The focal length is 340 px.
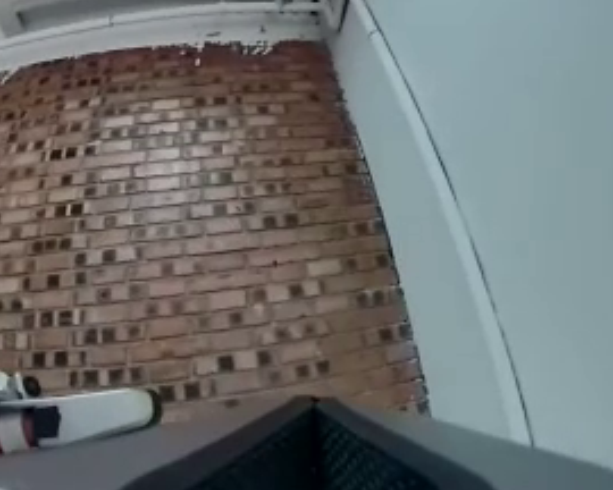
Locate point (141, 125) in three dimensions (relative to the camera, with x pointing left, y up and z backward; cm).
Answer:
(61.6, 44.0, -117.0)

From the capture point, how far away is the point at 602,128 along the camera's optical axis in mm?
366

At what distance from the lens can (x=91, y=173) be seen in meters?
1.075

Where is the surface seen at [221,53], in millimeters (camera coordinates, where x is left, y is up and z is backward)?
(377, 836, -1356)

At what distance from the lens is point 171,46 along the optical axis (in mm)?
1342

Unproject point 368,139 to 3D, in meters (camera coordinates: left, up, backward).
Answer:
(-0.222, 0.377, -1.175)

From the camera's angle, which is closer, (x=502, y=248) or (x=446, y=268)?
(x=502, y=248)

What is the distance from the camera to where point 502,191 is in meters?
0.592

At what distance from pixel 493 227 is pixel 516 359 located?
0.266m

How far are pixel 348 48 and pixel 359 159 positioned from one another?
46.8cm

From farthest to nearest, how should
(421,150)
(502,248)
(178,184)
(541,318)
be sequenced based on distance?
(178,184) → (421,150) → (502,248) → (541,318)

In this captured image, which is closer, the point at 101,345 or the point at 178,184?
the point at 101,345

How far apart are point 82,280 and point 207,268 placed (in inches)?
15.47

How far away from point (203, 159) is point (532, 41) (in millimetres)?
1014

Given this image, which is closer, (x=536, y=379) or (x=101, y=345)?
(x=536, y=379)

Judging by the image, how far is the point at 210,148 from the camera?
1168mm

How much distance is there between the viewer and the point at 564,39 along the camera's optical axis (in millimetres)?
390

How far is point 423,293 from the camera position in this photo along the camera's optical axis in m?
0.940

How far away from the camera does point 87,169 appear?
3.541 ft

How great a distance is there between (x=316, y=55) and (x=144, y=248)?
110.5cm

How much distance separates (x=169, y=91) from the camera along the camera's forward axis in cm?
124.3

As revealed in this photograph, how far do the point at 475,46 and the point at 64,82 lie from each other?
1.534m

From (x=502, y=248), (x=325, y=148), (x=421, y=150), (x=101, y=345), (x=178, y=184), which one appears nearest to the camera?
(x=502, y=248)
